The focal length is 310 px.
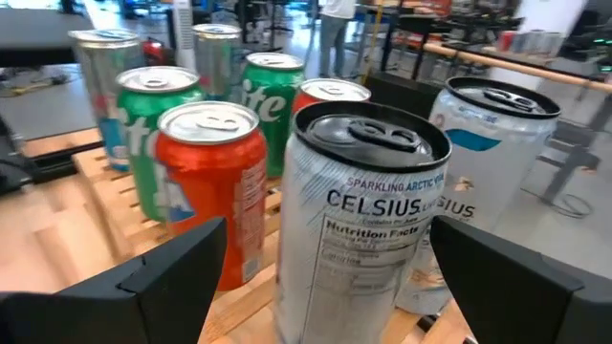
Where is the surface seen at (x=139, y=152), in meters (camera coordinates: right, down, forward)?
(-0.123, -0.016, 0.232)

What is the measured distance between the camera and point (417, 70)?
328.0cm

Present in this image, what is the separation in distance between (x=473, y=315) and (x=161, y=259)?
83 mm

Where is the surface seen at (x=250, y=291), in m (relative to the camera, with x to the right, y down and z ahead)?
(-0.040, 0.087, 0.230)

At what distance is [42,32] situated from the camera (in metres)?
0.892

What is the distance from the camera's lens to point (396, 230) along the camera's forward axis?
3.85 inches

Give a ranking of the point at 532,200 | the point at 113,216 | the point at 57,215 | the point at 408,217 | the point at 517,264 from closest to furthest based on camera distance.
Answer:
1. the point at 517,264
2. the point at 408,217
3. the point at 113,216
4. the point at 57,215
5. the point at 532,200

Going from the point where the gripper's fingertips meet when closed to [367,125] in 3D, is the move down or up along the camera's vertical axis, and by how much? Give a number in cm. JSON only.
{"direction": "up", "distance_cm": 3.5}

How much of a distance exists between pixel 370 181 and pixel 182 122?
127 millimetres

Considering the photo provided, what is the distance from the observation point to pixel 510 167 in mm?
149

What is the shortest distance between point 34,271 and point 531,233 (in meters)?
2.343

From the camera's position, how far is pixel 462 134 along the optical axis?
0.151 m

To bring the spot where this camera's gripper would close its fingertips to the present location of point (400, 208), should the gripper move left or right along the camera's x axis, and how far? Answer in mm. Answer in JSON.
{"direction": "right", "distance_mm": 18}

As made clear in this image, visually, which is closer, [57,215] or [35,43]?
[57,215]

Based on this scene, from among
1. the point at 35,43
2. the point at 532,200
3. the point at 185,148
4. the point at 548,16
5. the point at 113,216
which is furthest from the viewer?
the point at 548,16

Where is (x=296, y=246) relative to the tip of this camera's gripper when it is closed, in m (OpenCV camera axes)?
(-0.013, 0.007, 0.003)

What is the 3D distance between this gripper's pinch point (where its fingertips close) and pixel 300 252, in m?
0.015

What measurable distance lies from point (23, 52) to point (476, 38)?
336.3 cm

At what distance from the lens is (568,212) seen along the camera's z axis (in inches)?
84.76

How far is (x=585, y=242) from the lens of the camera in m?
1.916

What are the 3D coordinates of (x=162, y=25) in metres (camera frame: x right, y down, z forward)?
(-1.807, -1.896, 3.949)

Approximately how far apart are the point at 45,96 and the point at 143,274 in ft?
11.914

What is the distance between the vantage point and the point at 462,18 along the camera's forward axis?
117.57 inches

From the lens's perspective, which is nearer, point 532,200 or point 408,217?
point 408,217

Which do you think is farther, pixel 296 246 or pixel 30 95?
pixel 30 95

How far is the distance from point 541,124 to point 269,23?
4.940 meters

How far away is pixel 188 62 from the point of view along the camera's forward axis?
3.583 metres
